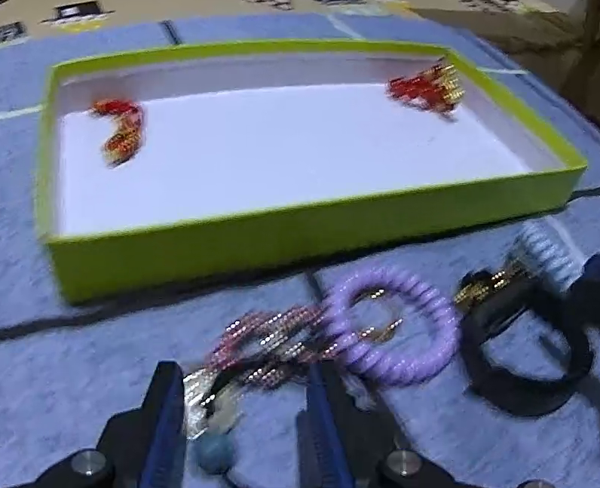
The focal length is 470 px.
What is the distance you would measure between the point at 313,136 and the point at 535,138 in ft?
0.479

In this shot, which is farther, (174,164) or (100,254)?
(174,164)

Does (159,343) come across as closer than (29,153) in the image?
Yes

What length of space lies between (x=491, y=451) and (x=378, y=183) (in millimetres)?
140

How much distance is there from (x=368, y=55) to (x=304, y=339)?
0.746 feet

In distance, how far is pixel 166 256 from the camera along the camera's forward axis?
15.6 centimetres

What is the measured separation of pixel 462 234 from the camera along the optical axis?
0.217 m

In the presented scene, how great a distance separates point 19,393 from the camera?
12.7cm

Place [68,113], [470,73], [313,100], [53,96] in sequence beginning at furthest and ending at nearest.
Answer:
[470,73], [313,100], [68,113], [53,96]

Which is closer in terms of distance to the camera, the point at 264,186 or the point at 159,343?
the point at 159,343

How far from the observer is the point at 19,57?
0.294 metres

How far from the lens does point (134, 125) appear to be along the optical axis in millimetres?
234

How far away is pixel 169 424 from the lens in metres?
0.094

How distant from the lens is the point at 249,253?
0.557 feet

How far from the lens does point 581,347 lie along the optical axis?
6.67 inches

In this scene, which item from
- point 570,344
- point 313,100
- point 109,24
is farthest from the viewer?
point 109,24

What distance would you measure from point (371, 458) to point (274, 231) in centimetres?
9.9

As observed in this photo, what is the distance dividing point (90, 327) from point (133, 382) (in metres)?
0.028

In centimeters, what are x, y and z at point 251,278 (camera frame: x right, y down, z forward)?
(-1.9, 1.3, 17.8)

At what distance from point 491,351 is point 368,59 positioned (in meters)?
0.218

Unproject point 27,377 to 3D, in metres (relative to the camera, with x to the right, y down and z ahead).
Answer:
(-0.090, 0.045, 0.132)

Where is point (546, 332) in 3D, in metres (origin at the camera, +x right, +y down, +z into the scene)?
(0.111, 0.038, 0.184)

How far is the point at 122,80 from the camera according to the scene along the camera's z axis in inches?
9.73
